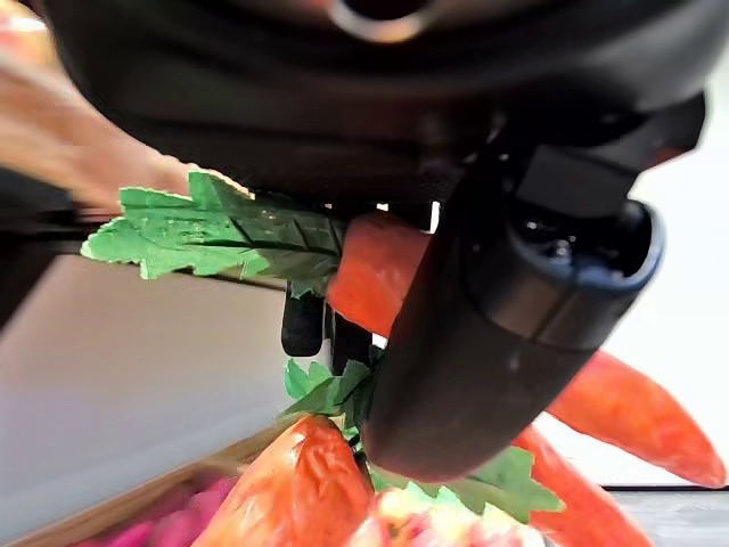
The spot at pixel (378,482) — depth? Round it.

Approx. 4 inches.

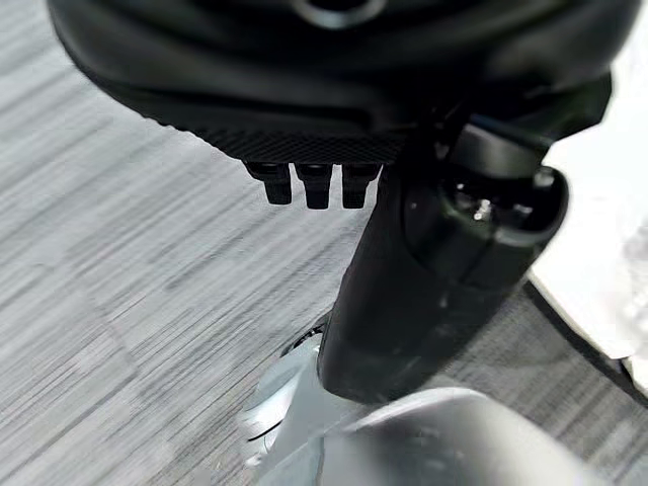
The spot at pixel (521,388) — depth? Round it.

Approx. 23 inches.

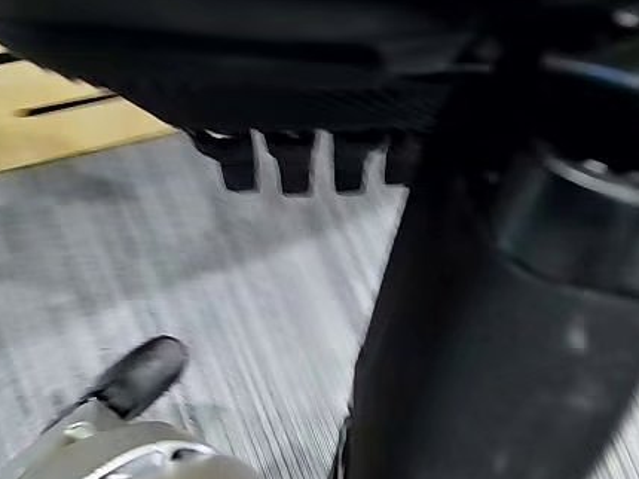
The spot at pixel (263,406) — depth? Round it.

Approx. 25 inches.

